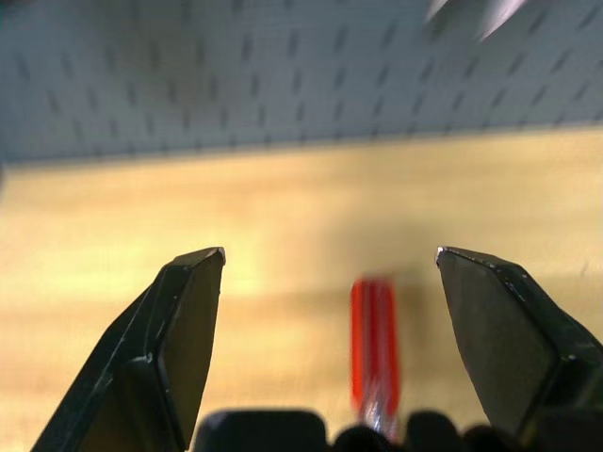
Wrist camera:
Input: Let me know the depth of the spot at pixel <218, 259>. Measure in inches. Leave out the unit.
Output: 3.8
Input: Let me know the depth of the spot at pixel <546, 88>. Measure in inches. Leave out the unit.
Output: 8.9
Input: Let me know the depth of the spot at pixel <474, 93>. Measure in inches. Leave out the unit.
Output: 9.0
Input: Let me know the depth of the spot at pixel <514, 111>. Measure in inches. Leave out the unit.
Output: 9.5
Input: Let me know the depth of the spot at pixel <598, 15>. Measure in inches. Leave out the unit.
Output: 7.4
